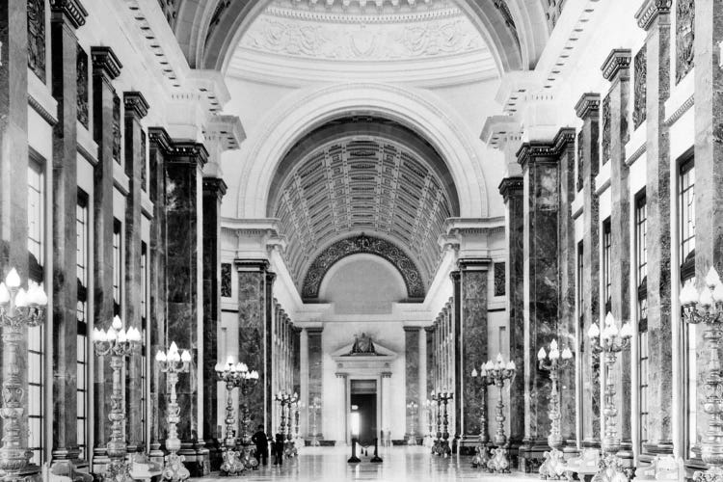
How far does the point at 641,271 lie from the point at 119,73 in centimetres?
1024

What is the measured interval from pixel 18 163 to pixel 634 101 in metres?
11.0

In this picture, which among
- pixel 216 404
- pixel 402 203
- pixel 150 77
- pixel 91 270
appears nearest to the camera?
pixel 91 270

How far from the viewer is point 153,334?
26.6m

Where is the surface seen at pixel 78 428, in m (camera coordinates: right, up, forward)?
(-4.78, -3.16, 19.69)

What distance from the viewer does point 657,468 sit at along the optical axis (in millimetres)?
16688

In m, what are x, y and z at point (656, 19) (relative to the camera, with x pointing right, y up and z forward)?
(4.52, 3.38, 17.83)

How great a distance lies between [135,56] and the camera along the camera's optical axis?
80.1 ft

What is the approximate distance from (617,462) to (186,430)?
12372 millimetres

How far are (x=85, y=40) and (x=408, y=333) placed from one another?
5716 cm

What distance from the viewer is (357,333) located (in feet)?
256

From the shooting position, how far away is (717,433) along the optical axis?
12227 mm

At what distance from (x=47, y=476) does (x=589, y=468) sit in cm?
1051

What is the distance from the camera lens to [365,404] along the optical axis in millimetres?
78312

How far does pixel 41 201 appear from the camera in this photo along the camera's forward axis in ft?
57.4

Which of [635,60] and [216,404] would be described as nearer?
[635,60]

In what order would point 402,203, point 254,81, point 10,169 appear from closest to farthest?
point 10,169, point 254,81, point 402,203

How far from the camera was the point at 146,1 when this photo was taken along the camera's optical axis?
22.6 m

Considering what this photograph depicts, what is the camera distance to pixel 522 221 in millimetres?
31734

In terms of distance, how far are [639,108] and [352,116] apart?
93.9ft

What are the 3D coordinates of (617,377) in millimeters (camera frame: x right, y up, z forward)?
(4649, -2478, 21188)

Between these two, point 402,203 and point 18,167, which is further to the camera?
point 402,203
